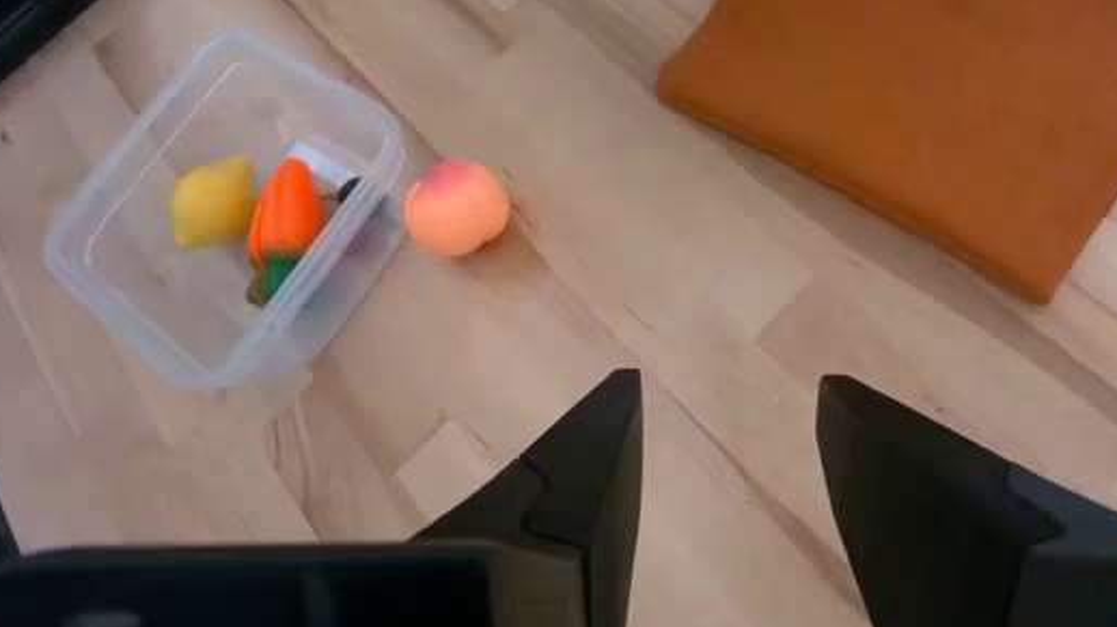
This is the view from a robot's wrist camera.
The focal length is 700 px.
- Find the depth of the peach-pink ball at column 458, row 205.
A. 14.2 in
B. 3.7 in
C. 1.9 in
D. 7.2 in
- A
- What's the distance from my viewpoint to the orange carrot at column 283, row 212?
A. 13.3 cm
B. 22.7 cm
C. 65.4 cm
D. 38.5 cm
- D
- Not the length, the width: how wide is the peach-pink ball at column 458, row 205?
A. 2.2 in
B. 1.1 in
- A
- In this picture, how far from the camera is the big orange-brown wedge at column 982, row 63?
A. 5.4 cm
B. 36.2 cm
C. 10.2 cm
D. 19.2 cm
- B
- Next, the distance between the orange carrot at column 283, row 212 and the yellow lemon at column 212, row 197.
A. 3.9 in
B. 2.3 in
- B
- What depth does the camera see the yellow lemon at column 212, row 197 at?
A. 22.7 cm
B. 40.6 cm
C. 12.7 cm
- B
